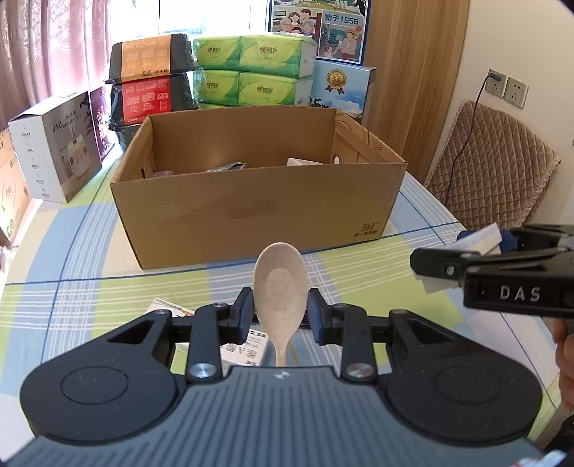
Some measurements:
Checking the surface at (x=94, y=167) against the surface at (x=311, y=272), the one with less depth is the surface at (x=311, y=272).
Of the surface at (x=393, y=52) and the surface at (x=255, y=27), the one nearer the lens is the surface at (x=393, y=52).
Out of the surface at (x=68, y=207) and the surface at (x=356, y=212), the one further from the camera is the surface at (x=68, y=207).
Measured from the camera, the surface at (x=364, y=29) is 18 inches away.
The real-world distance between the surface at (x=393, y=52) and the surface at (x=364, y=29) is approximately 9 inches.
